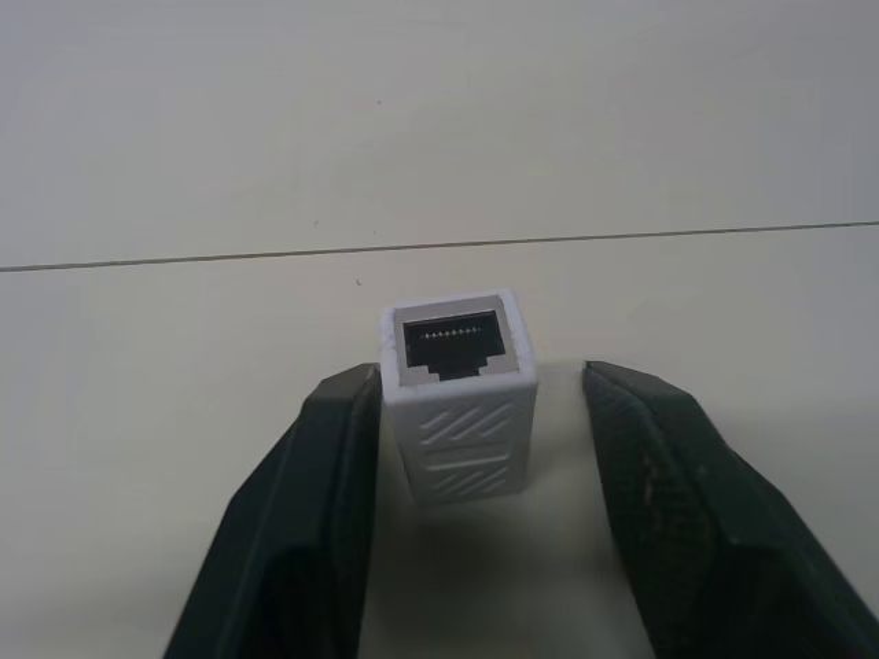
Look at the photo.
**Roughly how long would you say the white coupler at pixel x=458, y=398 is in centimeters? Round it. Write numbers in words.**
three centimetres

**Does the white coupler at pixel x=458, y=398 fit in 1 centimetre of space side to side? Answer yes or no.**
no

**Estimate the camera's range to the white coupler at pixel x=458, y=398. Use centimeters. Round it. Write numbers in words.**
eight centimetres

